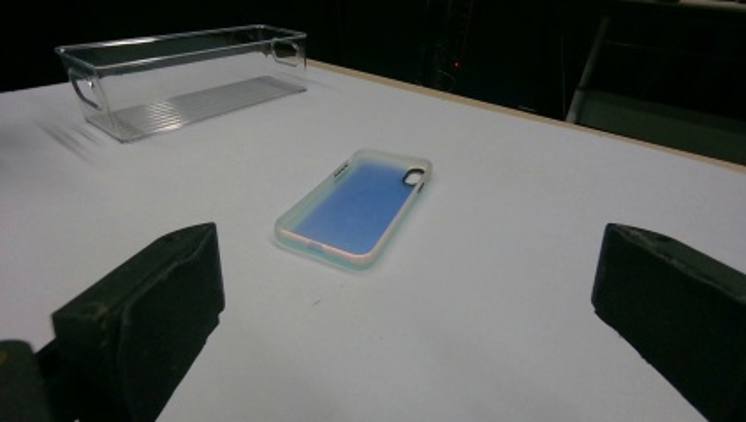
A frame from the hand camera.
The length of the bin at (180,74) is what?
Options: 516mm | 1014mm | 262mm
262mm
whats closer to the camera the bin at (180,74) or the phone case at (356,210)
Options: the bin | the phone case
the phone case
